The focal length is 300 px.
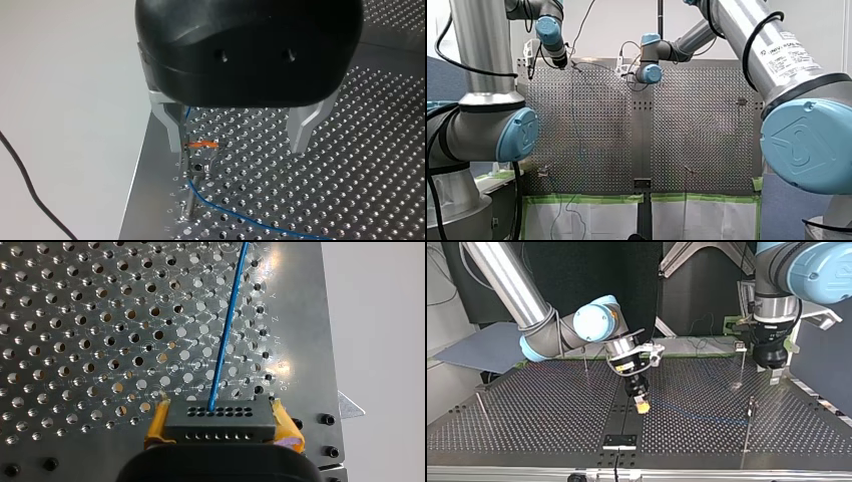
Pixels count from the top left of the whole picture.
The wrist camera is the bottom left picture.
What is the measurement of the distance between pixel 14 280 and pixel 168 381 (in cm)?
14.7

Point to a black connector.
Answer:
(220, 415)

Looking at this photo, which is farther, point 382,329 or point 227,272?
point 382,329

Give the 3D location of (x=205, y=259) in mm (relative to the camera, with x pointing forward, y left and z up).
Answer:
(257, 8, 94)

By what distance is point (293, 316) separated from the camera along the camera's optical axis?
10.52 inches

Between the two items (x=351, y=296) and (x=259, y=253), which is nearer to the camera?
(x=259, y=253)

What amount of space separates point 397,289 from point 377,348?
59 mm

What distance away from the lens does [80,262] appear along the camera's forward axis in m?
0.247

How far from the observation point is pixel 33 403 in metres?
0.249

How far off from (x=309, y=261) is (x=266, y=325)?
0.222 ft

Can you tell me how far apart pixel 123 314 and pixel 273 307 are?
128 millimetres

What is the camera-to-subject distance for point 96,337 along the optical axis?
0.251m

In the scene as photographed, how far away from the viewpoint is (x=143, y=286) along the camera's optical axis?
0.252m

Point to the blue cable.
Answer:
(225, 336)

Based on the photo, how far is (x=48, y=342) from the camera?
9.73 inches

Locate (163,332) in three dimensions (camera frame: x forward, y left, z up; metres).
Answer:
(0.256, 0.042, 0.032)

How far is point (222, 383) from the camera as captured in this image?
0.869 feet

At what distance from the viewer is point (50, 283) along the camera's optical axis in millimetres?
245
